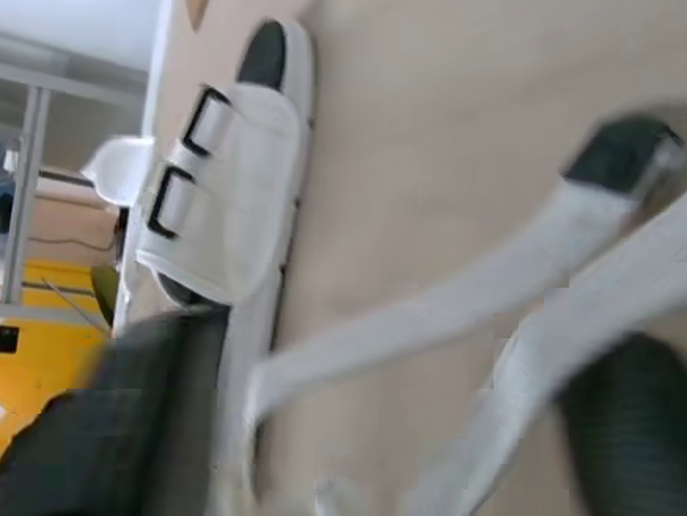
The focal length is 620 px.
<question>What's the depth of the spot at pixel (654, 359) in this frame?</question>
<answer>The camera is 7.6 centimetres from the spot at pixel (654, 359).</answer>
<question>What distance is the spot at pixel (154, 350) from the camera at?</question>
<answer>About 7.5 centimetres from the camera.</answer>
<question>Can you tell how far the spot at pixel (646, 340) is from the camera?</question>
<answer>Roughly 7.8 centimetres from the viewpoint.</answer>
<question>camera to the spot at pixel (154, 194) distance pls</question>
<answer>Depth: 27.8 centimetres.</answer>
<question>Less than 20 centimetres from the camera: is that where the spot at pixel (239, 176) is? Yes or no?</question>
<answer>no</answer>
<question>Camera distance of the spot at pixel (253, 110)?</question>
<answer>I'd estimate 28.7 centimetres.</answer>
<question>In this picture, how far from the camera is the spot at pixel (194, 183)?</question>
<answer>The spot at pixel (194, 183) sits about 28.1 centimetres away.</answer>
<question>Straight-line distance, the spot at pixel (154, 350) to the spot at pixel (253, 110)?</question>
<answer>Estimated: 22.8 centimetres.</answer>
